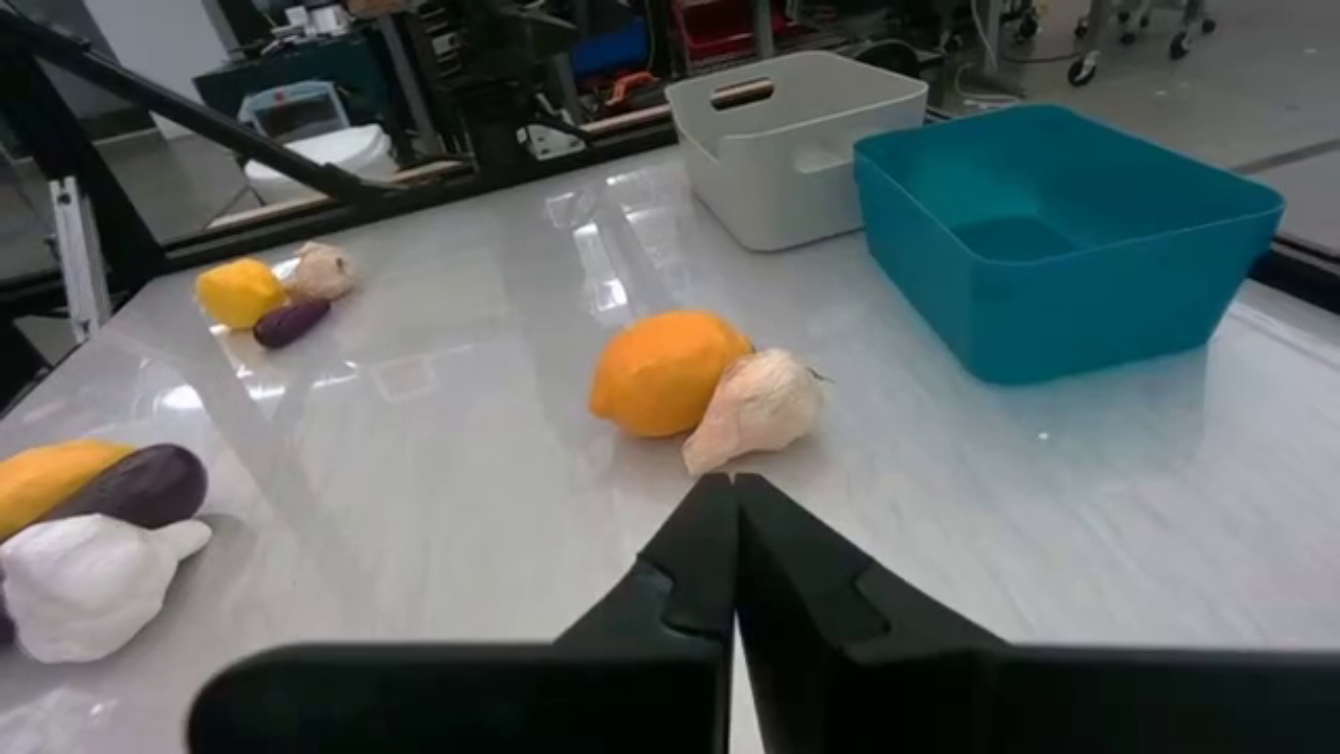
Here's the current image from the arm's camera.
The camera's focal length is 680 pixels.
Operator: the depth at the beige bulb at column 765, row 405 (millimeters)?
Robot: Approx. 276 millimeters.
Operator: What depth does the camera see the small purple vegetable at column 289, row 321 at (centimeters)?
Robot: Approx. 46.6 centimeters.
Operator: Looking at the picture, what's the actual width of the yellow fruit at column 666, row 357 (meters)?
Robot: Approx. 0.052 meters.
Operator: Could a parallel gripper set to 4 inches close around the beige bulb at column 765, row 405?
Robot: Yes.
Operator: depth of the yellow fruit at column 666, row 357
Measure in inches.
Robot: Approx. 11.8 inches.
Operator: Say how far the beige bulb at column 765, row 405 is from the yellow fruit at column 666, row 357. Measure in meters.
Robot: Approx. 0.050 meters.
